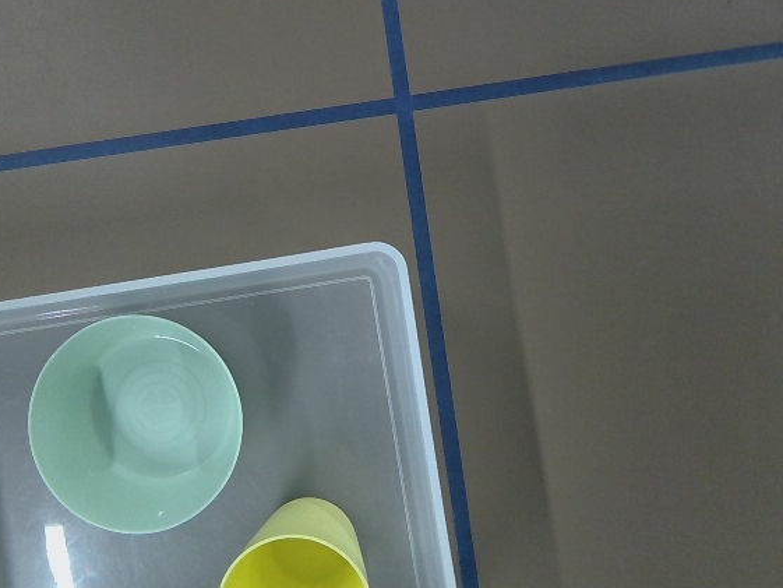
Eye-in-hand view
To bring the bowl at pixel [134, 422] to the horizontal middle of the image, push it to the right.
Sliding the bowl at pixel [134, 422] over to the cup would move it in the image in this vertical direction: down.
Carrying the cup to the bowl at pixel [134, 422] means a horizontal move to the left in the frame.
